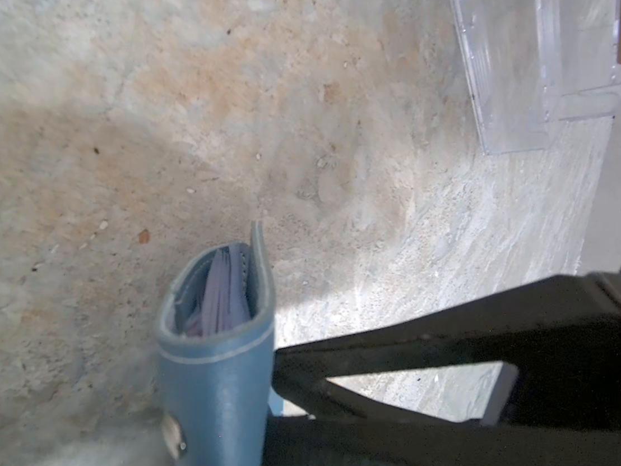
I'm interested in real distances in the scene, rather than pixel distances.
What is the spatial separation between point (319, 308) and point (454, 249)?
0.444ft

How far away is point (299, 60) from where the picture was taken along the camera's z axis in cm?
13.4

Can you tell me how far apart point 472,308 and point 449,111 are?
0.15 metres

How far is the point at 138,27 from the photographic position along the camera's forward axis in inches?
3.50

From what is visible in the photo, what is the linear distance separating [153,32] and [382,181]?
0.12 meters

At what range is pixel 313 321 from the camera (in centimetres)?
16.6

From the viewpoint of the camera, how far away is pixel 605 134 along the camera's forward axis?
54.9cm

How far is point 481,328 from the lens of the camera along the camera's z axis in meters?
0.10

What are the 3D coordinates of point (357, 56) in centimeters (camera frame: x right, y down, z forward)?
(1.6, -6.4, 15.9)

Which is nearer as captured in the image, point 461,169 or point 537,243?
point 461,169

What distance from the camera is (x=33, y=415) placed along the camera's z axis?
7.9 centimetres

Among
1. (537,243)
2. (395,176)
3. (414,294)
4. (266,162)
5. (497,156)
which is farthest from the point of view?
(537,243)

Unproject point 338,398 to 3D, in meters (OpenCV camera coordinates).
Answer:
(0.007, 0.046, 0.113)

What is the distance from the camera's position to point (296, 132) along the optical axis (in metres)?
0.14

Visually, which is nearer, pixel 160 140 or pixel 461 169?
pixel 160 140

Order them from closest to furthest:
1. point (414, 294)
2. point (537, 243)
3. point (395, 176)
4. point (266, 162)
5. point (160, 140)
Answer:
point (160, 140) < point (266, 162) < point (395, 176) < point (414, 294) < point (537, 243)

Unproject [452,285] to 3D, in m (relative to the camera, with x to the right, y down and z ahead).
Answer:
(0.090, 0.034, 0.278)

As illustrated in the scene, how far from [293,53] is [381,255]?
105 millimetres

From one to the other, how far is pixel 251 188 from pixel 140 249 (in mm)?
43

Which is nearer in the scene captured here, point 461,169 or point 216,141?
point 216,141

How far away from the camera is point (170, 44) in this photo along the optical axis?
96mm

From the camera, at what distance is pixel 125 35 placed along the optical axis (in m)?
0.09

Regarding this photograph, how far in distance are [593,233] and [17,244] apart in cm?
71.2
